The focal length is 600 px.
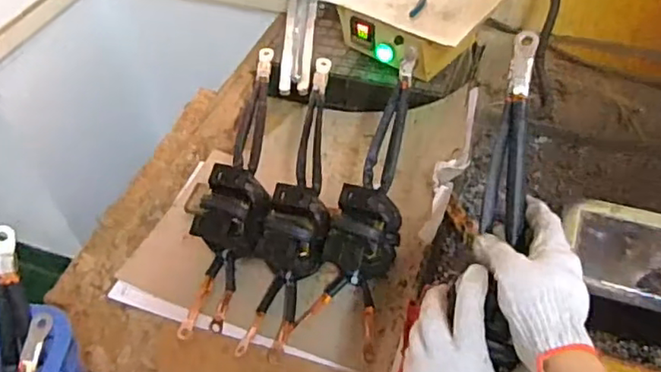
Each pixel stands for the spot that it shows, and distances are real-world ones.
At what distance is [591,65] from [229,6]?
0.832 metres

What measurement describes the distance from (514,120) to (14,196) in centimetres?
131.2

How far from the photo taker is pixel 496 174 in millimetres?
535

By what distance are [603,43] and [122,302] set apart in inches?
34.29

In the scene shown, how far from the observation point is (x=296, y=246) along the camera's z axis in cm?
75.7

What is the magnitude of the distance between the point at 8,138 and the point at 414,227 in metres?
0.985

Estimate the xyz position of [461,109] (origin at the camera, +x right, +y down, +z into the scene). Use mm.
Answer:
(192, -111, 869)

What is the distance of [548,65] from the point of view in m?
1.030

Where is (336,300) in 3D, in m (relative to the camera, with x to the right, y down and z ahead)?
(0.009, 0.148, 0.770)

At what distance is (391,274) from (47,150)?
98.1 cm

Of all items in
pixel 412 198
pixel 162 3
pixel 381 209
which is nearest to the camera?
pixel 381 209

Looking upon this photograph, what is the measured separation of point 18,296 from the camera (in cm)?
62.3

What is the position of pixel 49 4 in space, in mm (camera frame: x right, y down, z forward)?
(-591, -381, 1286)

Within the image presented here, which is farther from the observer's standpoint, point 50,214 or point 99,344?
point 50,214

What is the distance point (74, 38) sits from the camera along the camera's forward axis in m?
1.344

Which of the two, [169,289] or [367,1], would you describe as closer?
[169,289]

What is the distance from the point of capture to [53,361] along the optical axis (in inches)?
23.70

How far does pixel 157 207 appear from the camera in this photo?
894 mm

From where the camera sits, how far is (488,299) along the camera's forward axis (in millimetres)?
475

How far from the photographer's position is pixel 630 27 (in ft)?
3.239

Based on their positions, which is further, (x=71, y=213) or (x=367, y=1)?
(x=71, y=213)

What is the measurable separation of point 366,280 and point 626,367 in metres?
0.313

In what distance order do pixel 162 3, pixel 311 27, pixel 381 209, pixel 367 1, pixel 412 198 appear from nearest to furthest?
pixel 381 209, pixel 412 198, pixel 367 1, pixel 311 27, pixel 162 3
